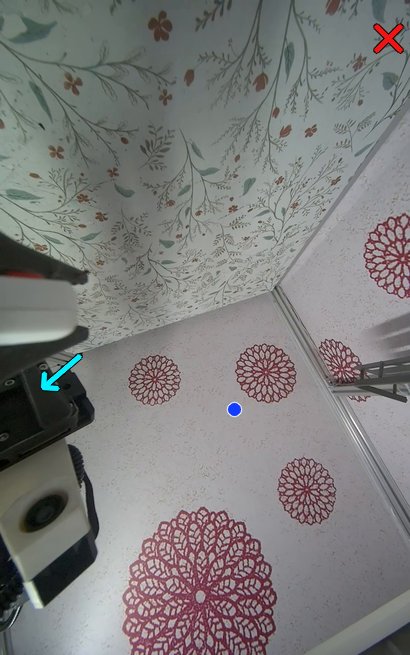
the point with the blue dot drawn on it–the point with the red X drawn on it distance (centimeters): 84.0
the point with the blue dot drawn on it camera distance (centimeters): 78.7
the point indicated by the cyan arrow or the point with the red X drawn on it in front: point indicated by the cyan arrow
